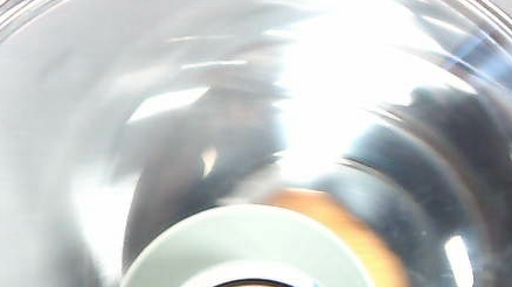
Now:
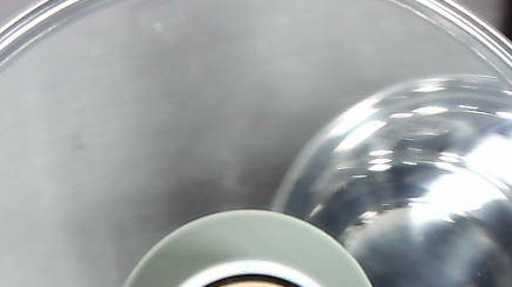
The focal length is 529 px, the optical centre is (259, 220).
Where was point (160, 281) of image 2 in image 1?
moved
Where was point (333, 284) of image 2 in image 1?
moved
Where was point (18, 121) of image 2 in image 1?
out of view
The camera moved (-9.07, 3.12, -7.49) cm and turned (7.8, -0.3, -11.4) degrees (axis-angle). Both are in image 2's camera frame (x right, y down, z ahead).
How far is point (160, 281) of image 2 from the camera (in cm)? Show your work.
In image 1: it moved, so can't triangulate
Estimated depth: about 12.6 cm
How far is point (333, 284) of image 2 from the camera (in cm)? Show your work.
In image 1: it moved, so can't triangulate
Estimated depth: about 12.7 cm
